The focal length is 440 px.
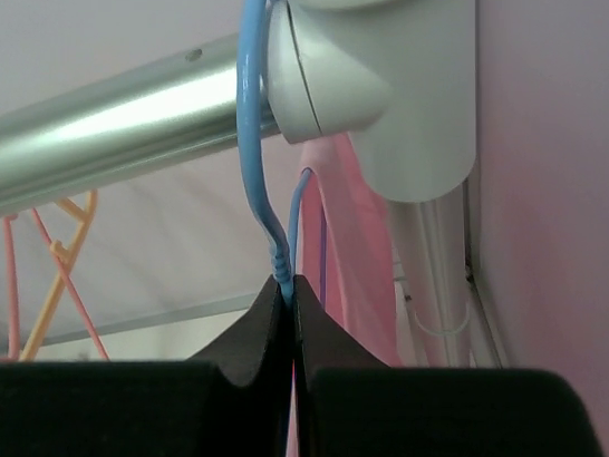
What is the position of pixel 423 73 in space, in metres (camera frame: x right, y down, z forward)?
(0.019, -0.025, 0.069)

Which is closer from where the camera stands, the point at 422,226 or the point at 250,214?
the point at 422,226

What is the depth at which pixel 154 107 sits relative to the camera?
76 millimetres

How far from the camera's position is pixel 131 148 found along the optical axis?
0.079 m

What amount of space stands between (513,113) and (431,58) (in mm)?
275

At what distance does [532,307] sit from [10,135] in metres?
0.414

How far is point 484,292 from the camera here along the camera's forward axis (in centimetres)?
56.1

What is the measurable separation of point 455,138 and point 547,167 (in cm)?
23.1

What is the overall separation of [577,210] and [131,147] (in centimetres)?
26.1

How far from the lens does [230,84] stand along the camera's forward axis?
0.074 m

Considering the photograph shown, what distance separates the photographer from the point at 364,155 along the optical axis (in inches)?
3.47

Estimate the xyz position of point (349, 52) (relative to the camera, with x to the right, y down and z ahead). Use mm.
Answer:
(7, -27, 67)

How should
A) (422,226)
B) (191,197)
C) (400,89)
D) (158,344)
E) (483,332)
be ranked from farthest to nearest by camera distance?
(158,344) > (483,332) > (191,197) > (422,226) > (400,89)

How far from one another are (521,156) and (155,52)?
0.927 feet

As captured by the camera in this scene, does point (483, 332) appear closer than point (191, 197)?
No

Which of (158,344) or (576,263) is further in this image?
(158,344)

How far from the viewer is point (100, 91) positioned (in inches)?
3.12

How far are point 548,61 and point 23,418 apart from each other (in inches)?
10.89

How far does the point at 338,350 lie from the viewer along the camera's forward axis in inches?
3.31

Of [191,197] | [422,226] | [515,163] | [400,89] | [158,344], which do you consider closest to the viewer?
[400,89]

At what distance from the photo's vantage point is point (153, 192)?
45.9cm

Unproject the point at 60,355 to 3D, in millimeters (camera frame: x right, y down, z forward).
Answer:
(-409, 213, 718)

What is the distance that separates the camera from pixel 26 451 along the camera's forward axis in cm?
3.0
